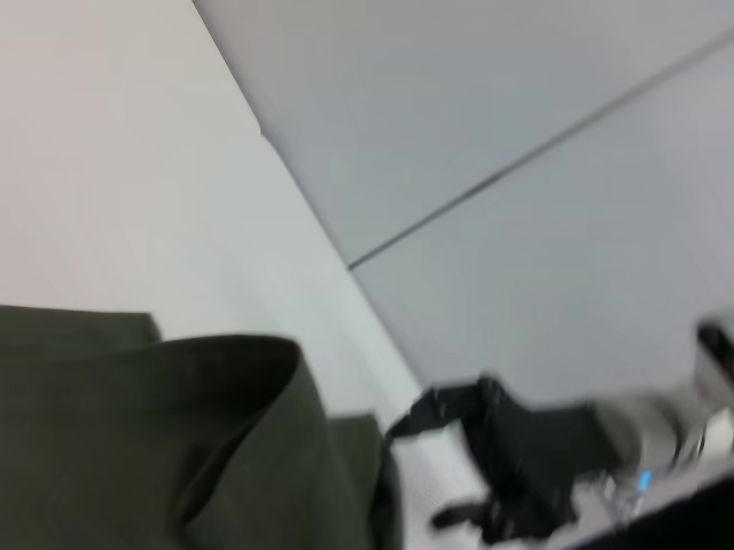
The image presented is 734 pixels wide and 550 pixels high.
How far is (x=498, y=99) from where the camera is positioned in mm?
752

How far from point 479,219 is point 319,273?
0.639 feet

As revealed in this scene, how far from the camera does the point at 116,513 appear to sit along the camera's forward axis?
20.4cm

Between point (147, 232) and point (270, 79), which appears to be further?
point (270, 79)

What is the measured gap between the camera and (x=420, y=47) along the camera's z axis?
0.78 metres

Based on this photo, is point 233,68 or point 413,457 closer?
point 413,457

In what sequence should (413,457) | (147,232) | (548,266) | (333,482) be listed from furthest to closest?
(548,266) > (413,457) > (147,232) > (333,482)

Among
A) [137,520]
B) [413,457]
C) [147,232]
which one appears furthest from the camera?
[413,457]

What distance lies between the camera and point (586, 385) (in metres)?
0.73

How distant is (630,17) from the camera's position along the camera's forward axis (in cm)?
71.5

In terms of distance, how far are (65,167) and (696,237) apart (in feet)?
1.94

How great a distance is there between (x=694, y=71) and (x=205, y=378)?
63.4 cm

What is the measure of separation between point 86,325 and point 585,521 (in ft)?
2.00

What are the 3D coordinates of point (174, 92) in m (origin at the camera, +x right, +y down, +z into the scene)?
(-0.161, -0.164, 0.615)

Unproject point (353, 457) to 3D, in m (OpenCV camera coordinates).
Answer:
(-0.002, 0.075, 0.294)

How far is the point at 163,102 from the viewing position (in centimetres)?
57.7

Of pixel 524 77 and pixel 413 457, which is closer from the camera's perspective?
pixel 413 457

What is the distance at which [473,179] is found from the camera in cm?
76.1

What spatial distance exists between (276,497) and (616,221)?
23.04 inches

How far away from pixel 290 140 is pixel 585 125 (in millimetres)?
328

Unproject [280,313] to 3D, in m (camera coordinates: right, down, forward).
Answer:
(-0.061, 0.026, 0.540)

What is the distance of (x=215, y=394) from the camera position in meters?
0.27

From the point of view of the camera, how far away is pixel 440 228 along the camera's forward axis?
77.2 cm
